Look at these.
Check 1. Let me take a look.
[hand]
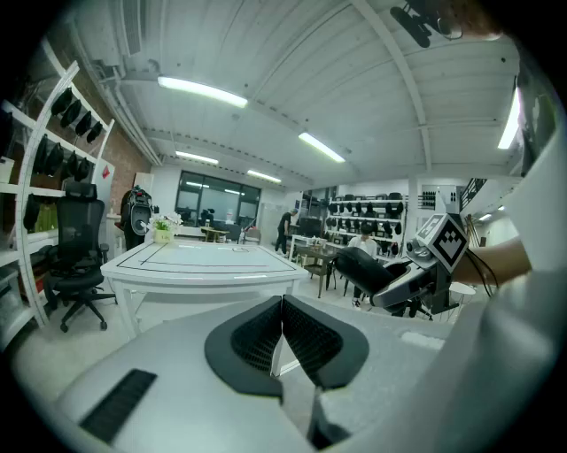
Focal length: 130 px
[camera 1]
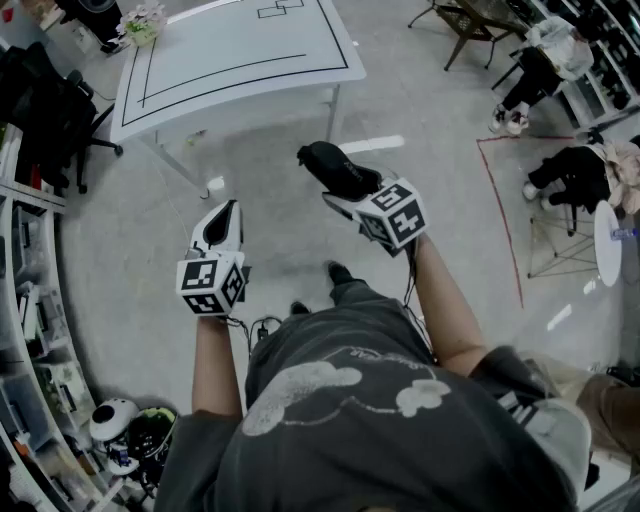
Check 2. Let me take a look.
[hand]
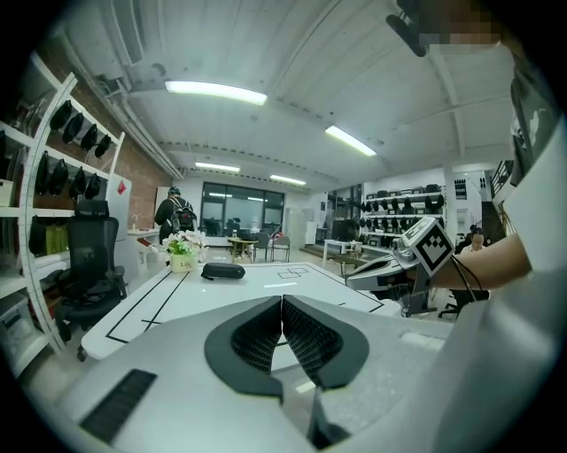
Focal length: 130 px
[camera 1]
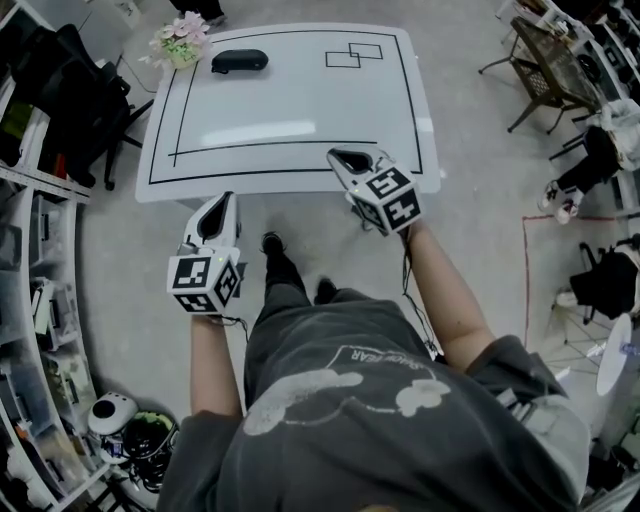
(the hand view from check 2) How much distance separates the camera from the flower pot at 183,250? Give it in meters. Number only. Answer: 0.46
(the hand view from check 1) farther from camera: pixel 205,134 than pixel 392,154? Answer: yes
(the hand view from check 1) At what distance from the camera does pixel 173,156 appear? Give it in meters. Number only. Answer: 3.64
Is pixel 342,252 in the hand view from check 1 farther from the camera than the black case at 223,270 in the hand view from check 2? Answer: no
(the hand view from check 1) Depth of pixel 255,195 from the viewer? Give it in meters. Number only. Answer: 5.01
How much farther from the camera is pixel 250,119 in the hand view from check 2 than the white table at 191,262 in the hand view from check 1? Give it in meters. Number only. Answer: 1.50
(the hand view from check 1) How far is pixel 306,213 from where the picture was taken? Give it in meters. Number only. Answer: 5.12
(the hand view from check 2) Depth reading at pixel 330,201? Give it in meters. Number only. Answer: 4.86
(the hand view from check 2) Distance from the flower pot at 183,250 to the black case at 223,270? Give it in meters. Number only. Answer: 0.19
